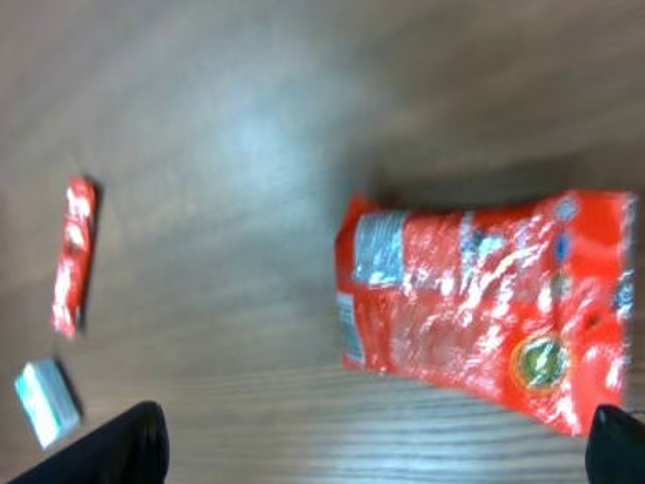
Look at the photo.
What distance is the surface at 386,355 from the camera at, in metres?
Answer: Around 0.296 metres
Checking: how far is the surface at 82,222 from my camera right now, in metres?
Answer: Around 0.503 metres
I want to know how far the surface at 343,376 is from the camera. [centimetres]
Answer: Around 35.9 centimetres
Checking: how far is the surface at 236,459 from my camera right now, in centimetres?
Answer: Around 43.9 centimetres
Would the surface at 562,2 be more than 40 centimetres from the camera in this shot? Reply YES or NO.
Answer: NO
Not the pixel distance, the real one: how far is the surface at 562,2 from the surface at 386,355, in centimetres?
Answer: Around 20.0 centimetres
